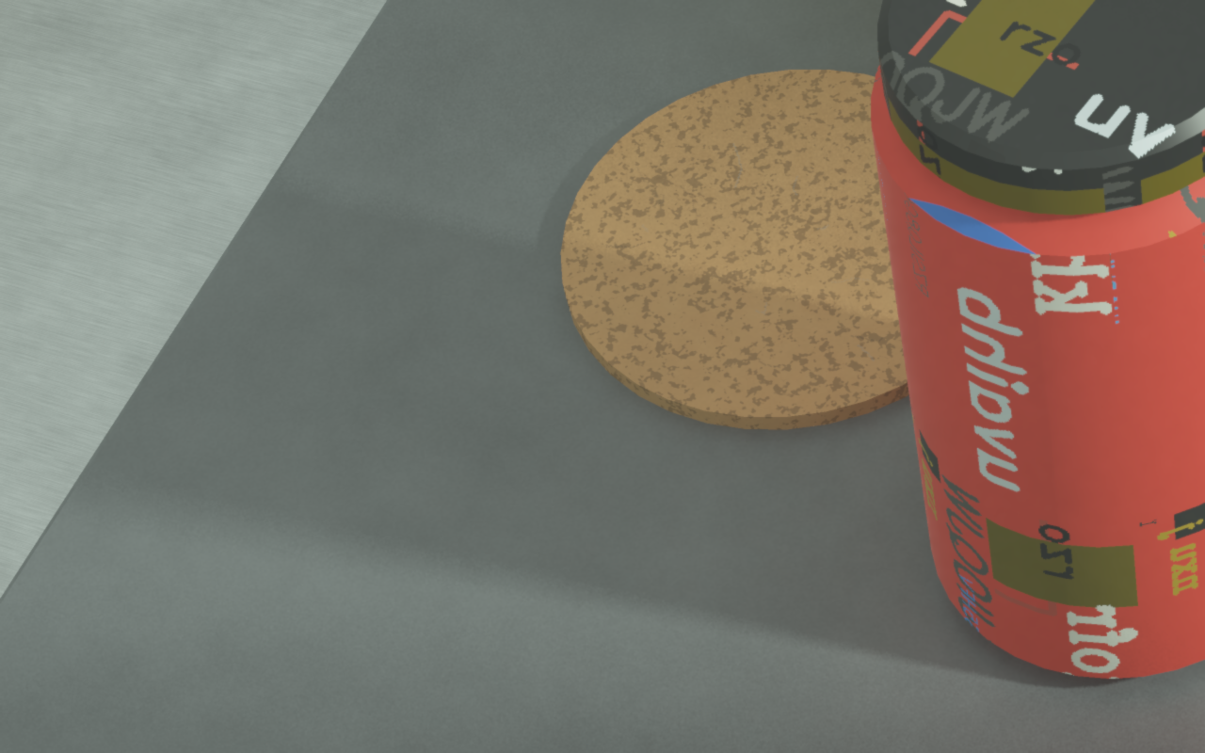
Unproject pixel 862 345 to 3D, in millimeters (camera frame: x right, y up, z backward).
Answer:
(52, 6, -837)

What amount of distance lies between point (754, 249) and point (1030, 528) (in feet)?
0.429

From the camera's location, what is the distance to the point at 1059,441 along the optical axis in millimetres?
723

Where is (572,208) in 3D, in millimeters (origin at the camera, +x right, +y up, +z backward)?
(-6, 35, -871)

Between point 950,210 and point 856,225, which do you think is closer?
point 950,210

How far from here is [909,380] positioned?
75.3cm

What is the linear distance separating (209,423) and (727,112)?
0.417 ft

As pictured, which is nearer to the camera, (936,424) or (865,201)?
(936,424)

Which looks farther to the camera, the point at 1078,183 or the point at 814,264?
the point at 814,264

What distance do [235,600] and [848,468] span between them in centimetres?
12.3

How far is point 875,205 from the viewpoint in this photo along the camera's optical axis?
0.860 meters

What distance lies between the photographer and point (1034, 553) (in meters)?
0.752

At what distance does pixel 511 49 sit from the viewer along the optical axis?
90.8 cm

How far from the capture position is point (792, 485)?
82.3 centimetres

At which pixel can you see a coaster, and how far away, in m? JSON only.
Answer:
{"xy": [743, 256], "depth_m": 0.856}

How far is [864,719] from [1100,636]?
49 mm

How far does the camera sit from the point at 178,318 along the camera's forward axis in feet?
5.933

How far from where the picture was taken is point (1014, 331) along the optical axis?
0.704 m
